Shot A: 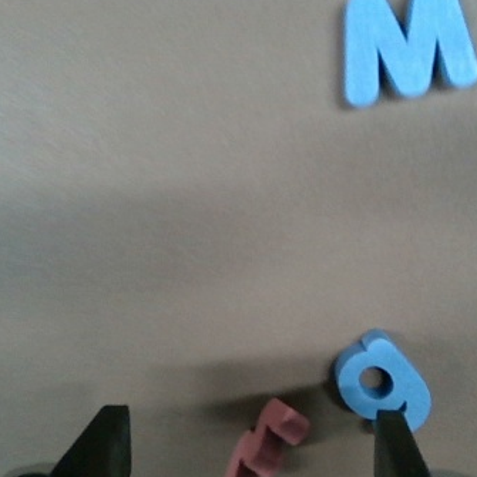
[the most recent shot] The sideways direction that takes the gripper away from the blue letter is left.
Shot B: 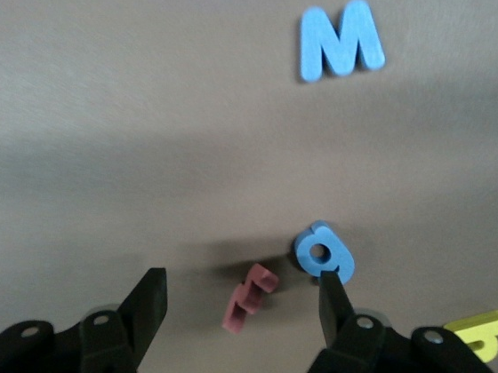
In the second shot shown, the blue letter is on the right.
